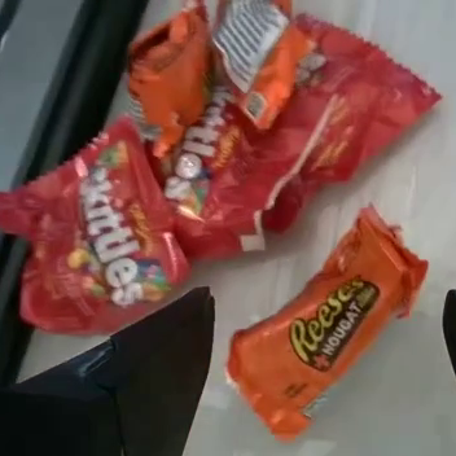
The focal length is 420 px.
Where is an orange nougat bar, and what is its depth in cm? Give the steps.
Pixel: (328, 323)
Opposite edges: (247, 403), (406, 247)
Apparent size = sqrt((406 - 247)**2 + (403 - 247)**2) = 223 px
Actual size ~ 7.2 cm
Depth = focal length * actual size / apparent size = 420 * 7.2 / 223 = 13.6 cm
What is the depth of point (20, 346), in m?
0.166
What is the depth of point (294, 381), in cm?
13.1
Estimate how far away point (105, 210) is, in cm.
14.8
